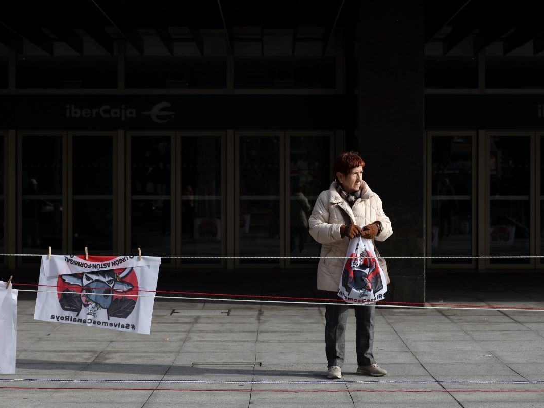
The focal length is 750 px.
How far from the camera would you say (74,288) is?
20.6ft

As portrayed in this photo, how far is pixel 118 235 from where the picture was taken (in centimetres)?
1338

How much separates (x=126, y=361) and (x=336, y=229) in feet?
7.62

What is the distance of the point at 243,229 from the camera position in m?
13.5

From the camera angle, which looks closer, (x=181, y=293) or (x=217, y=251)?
(x=181, y=293)

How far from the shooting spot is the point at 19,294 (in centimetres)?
1081

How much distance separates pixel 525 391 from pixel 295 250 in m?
8.07

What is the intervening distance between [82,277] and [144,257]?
1.75ft

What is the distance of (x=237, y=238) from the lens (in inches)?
531

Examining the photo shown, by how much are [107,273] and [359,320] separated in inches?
84.3

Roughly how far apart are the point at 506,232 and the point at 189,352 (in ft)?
27.1

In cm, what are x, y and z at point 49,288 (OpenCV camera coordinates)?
(-184, 70, 622)

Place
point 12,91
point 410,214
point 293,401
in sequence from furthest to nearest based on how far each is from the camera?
1. point 12,91
2. point 410,214
3. point 293,401

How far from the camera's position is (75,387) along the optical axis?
5.81 metres

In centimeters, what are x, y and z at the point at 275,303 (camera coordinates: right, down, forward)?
(4, 131, 985)

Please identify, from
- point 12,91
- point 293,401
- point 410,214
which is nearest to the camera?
point 293,401

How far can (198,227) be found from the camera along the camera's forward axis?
1352cm

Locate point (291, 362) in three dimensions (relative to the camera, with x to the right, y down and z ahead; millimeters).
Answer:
(177, 1406, 6677)

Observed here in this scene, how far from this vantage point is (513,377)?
6.10 meters

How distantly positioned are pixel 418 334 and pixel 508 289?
12.2 feet

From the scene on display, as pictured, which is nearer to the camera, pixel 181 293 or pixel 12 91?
pixel 181 293

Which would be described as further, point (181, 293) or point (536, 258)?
point (536, 258)

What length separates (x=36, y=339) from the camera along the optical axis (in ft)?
25.1
